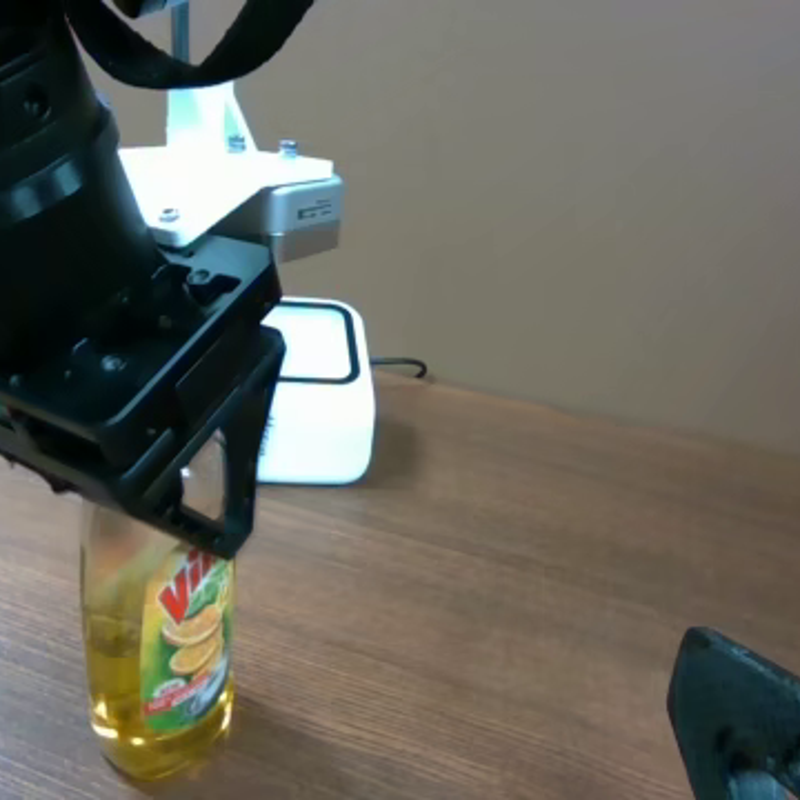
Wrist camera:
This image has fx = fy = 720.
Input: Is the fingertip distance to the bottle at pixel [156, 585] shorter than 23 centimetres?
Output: yep
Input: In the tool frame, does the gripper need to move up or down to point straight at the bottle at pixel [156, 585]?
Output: down
